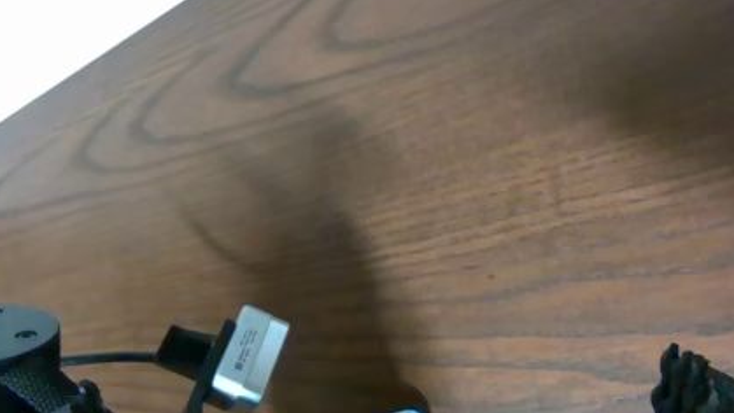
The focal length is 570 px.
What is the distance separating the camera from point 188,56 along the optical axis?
471 millimetres

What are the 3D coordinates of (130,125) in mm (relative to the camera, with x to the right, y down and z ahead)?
(-207, -71, 497)

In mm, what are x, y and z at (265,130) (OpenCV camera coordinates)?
(-71, -53, 401)

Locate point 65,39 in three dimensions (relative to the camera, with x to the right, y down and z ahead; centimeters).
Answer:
(-28.1, -15.6, 53.0)

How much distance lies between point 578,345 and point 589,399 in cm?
2.4

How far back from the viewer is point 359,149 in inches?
13.85

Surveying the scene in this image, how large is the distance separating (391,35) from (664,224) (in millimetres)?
196

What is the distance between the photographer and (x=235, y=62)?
0.44 meters

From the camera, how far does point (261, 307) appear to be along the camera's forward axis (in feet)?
1.20

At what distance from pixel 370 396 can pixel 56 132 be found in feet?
1.45

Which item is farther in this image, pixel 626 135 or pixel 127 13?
pixel 127 13

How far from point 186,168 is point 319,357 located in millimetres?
195

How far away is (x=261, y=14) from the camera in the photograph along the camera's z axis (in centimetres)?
43.2

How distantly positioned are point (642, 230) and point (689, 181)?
0.094ft

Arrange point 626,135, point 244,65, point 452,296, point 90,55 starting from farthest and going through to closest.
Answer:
point 90,55 → point 244,65 → point 452,296 → point 626,135

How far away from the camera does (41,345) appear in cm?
19.0

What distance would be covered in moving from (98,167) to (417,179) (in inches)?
12.89

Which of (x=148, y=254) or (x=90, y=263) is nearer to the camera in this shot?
(x=148, y=254)

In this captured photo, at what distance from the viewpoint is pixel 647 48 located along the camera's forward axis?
0.27 metres

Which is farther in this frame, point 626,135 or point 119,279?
point 119,279

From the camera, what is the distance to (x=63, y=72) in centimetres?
57.8

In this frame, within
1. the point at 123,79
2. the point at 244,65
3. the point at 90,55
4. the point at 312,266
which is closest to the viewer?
the point at 312,266

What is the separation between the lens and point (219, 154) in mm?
422
